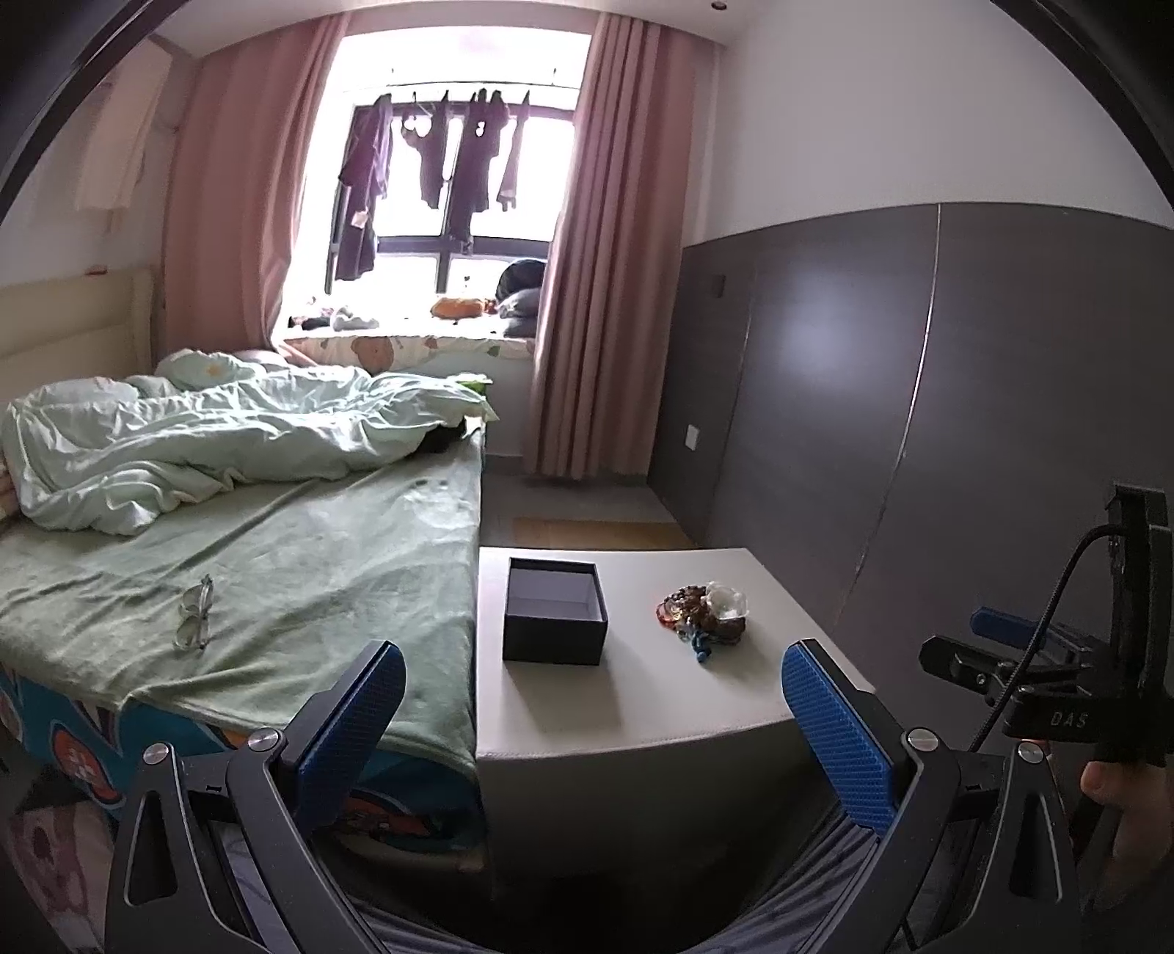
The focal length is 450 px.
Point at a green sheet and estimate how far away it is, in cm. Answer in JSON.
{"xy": [320, 568], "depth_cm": 52.2}
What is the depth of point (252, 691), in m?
0.322
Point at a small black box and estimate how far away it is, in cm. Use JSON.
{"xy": [556, 614], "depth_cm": 45.3}
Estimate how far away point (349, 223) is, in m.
1.720
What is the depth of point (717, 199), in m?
1.519
